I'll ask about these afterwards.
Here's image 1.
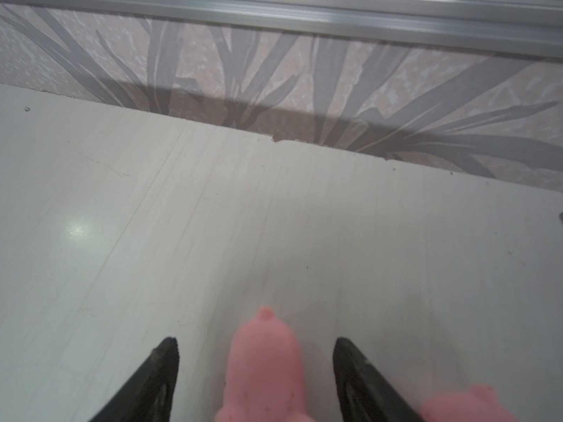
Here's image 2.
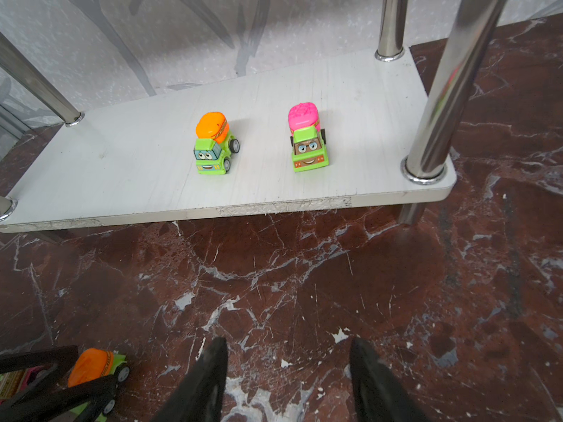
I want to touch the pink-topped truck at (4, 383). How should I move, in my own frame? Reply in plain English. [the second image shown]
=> About 24.8 cm left, 13.4 cm down and 6.5 cm forward.
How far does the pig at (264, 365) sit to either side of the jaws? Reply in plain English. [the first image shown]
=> It's 0.5 cm right.
